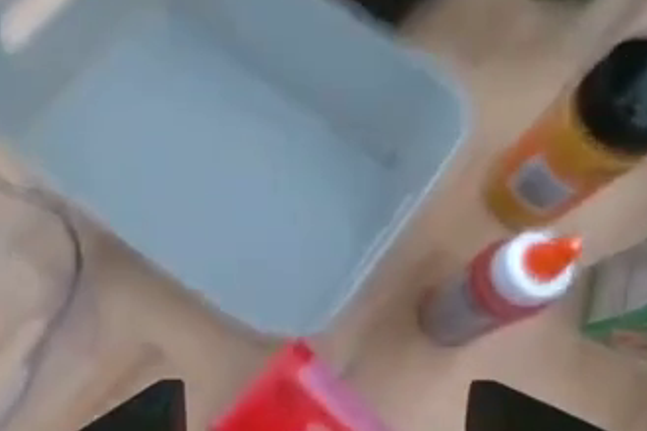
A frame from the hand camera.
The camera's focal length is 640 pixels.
Question: To drop the grey bin at pixel (209, 130) out of the shot soonest, which way should the camera pan, left or right?
Answer: right

Question: Dragging the grey bin at pixel (209, 130) to the right in the image: toward the centre or away from the centre?
Answer: toward the centre

